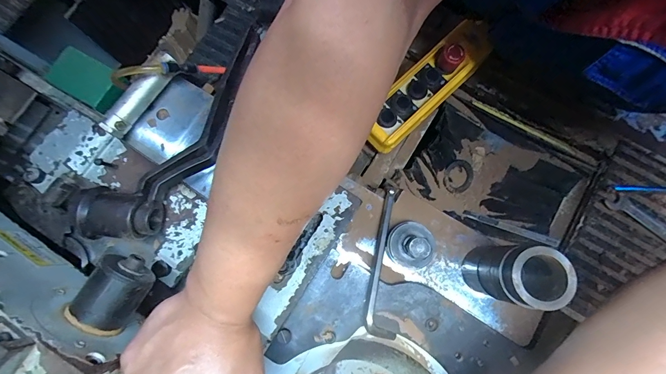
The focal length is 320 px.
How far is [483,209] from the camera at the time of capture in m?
0.530

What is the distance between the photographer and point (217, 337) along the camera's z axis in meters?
0.244

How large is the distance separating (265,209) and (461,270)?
0.986 feet

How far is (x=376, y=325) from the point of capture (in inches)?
14.70

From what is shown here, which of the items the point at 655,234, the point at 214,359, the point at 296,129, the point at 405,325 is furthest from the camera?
the point at 655,234

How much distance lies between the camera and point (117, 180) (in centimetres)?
40.6

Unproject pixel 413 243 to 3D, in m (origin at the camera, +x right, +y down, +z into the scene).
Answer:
(0.086, 0.060, 0.345)

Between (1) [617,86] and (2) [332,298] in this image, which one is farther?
(2) [332,298]

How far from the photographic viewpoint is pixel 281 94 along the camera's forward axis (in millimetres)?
164

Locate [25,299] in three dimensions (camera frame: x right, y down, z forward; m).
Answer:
(-0.259, 0.095, 0.270)

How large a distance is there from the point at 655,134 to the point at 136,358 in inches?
27.21

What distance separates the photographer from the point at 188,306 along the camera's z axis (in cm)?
25.2

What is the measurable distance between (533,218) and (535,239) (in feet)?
0.110

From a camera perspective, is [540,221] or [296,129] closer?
[296,129]

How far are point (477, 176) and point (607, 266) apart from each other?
0.211 metres

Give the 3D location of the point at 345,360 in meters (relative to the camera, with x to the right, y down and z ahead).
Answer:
(0.016, 0.227, 0.420)

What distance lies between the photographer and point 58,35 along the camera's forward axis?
0.598 metres

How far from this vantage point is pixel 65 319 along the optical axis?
272 mm

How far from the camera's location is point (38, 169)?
0.408 metres

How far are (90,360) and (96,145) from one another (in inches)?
10.36

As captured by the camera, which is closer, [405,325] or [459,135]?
[405,325]

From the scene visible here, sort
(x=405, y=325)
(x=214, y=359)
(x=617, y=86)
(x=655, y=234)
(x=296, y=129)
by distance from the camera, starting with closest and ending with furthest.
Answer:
(x=296, y=129) → (x=214, y=359) → (x=617, y=86) → (x=405, y=325) → (x=655, y=234)

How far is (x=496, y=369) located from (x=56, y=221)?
560mm
